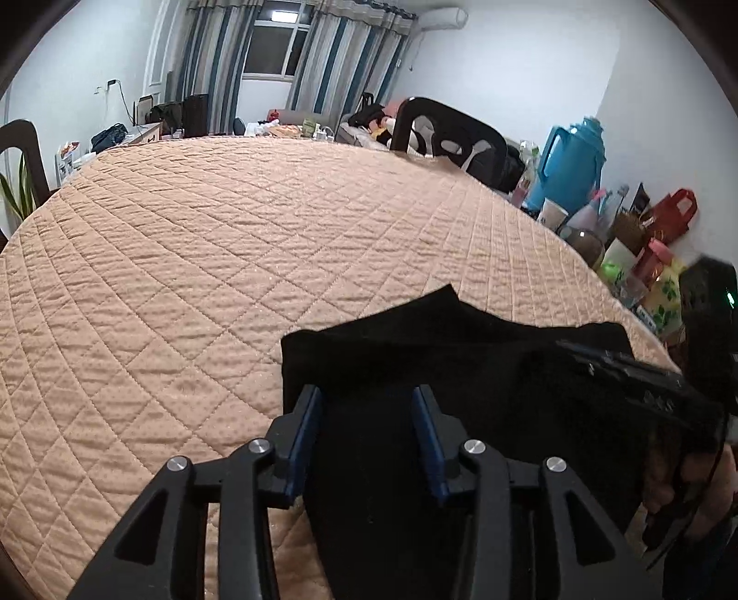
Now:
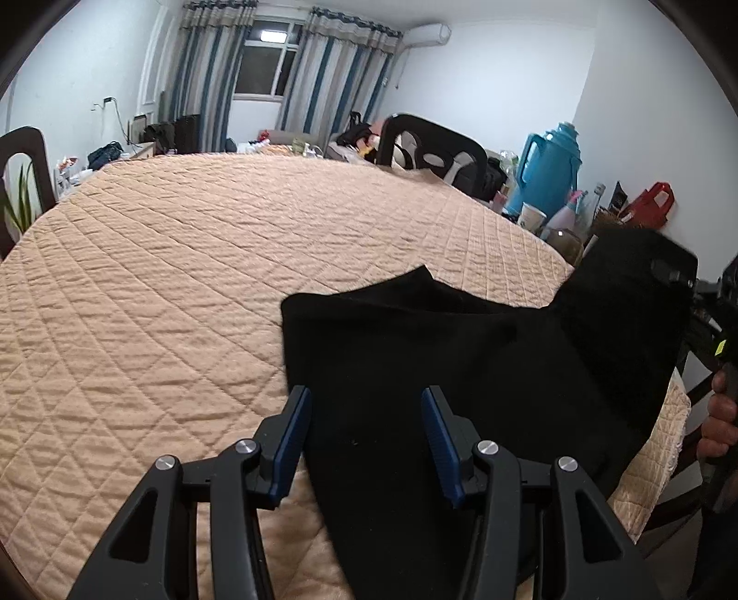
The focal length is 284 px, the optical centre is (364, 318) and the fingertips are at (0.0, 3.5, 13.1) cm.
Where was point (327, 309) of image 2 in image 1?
[341, 345]
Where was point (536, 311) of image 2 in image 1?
[562, 333]
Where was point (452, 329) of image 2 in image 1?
[481, 360]
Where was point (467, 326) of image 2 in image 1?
[499, 359]
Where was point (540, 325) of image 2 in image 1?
[569, 349]
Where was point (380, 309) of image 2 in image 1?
[402, 344]
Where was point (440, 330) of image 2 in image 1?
[469, 362]
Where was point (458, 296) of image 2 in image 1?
[487, 322]
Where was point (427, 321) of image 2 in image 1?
[456, 355]
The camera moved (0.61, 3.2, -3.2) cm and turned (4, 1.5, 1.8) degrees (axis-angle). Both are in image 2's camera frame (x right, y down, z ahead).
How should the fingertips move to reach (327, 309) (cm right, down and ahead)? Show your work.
In image 1: (341, 345)
Lens distortion: small
With the camera's turn undone = (341, 345) rotated by (-4, -1.5, -1.8) degrees = (334, 366)
Disparity in y = 366 - 309 = 57 px
Pixels from centre = 366 - 318 = 48 px
Depth = (focal length * move down - pixels from centre * move ahead) / disparity = (284 * 3.2 - 48 * (-3.2)) / 57 = (908.8 - (-153.6)) / 57 = 1062.4 / 57 = 18.6 cm
Right of the camera = (x - centre x) * depth / focal length = (327 - 364) * 18.6 / 284 = -2.4 cm
Down from the camera = (y - centre y) * depth / focal length = (309 - 318) * 18.6 / 284 = -0.6 cm
Offset = (right, down, depth) - fingertips = (-2.4, -0.6, 18.6) - (0.0, 3.5, 13.1) = (-2.4, -4.1, 5.5) cm
Between the fingers? no
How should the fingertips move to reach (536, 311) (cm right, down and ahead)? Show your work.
In image 1: (562, 333)
Lens distortion: too large to triangulate
Depth by eye ~ 26.3 cm
Right of the camera ~ 18.4 cm
Down from the camera ~ -0.7 cm
Offset = (right, down, depth) - fingertips = (18.4, -0.7, 26.3) - (0.0, 3.5, 13.1) = (18.4, -4.2, 13.2) cm
Between the fingers? no
